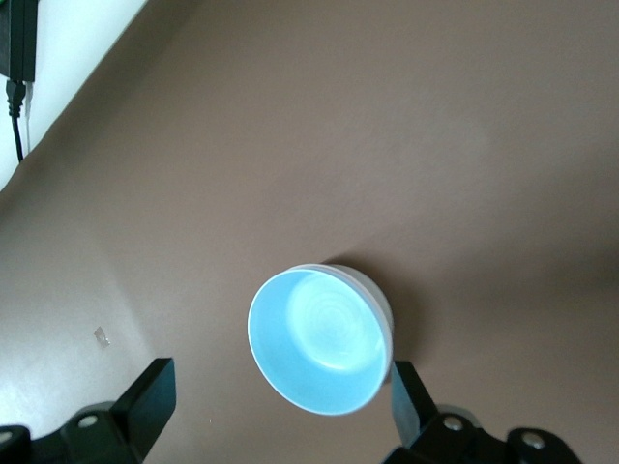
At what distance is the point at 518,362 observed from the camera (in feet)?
0.921

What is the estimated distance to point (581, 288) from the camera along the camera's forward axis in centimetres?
25.5

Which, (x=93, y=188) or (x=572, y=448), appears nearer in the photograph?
(x=572, y=448)

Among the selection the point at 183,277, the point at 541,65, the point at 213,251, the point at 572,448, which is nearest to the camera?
the point at 541,65

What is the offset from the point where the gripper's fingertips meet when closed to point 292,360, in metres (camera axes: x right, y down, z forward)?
(-0.007, 0.055, 0.176)

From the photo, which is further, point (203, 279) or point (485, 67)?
point (203, 279)

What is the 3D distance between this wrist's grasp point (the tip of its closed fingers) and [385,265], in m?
0.175

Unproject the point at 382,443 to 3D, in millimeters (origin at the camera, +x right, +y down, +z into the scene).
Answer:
(66, 195, 346)

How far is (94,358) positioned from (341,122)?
1.688 feet

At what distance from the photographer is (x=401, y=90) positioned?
29.1cm

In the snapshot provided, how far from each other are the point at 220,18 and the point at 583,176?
1.113 ft

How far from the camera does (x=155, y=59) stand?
409 mm

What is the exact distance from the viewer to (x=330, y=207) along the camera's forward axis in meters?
0.336

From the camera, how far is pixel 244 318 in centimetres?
40.5

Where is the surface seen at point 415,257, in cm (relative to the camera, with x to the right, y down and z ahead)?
(8.5, 2.0, 30.6)

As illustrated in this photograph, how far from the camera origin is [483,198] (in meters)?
0.276

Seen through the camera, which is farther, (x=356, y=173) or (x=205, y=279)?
(x=205, y=279)

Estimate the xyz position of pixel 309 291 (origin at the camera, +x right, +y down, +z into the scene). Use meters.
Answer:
(-0.003, 0.052, 0.338)

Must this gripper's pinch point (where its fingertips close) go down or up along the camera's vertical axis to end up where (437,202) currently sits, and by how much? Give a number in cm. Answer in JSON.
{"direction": "up", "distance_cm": 8.4}

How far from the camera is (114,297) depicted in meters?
0.513

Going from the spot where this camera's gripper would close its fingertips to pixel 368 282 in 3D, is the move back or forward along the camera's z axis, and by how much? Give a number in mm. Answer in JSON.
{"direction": "forward", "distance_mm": 151}

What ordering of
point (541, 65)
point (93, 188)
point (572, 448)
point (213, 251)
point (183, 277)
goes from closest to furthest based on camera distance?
1. point (541, 65)
2. point (572, 448)
3. point (213, 251)
4. point (183, 277)
5. point (93, 188)

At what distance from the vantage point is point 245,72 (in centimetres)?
35.7

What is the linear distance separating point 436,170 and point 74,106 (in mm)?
472

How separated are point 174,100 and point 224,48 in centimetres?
8.4

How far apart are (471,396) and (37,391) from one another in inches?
29.02

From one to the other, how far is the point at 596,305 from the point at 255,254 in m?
0.285
